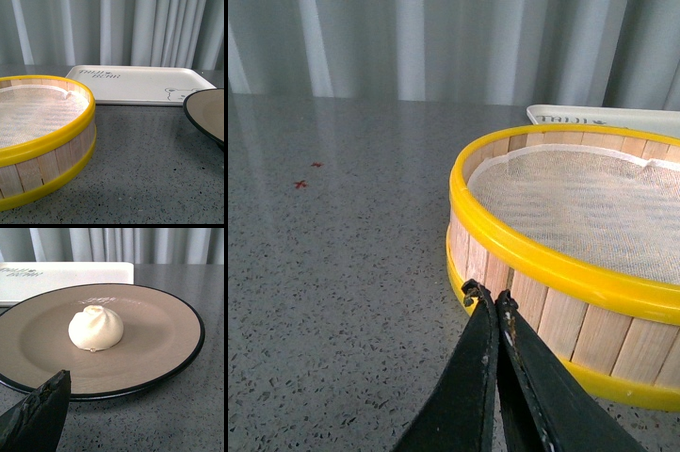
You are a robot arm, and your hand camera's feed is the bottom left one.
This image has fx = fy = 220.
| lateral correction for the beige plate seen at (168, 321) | right |
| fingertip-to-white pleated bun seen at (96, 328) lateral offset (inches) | 2 to the left |
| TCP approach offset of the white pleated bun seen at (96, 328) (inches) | 4 |
